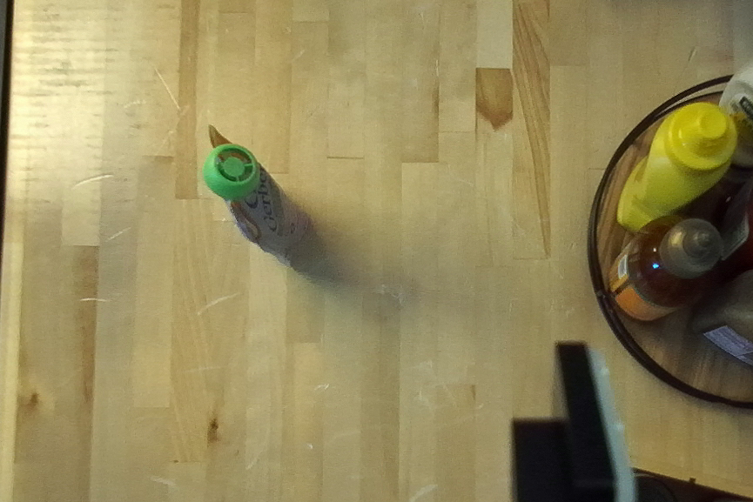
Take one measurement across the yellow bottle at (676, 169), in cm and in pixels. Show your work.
Actual size ~ 4.2 cm
Endpoints: (649, 153), (707, 188)
Size in the image = sqrt((707 - 649)**2 + (188 - 153)**2) = 68 px
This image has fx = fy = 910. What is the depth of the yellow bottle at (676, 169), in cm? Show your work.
Distance from the camera = focal length * actual size / size in the image = 910 * 4.2 / 68 = 56.2 cm
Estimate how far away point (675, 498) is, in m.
0.625
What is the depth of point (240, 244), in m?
0.686
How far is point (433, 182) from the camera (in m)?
0.691
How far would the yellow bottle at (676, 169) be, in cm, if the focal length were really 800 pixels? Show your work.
Distance from the camera = focal length * actual size / size in the image = 800 * 4.2 / 68 = 49.4 cm
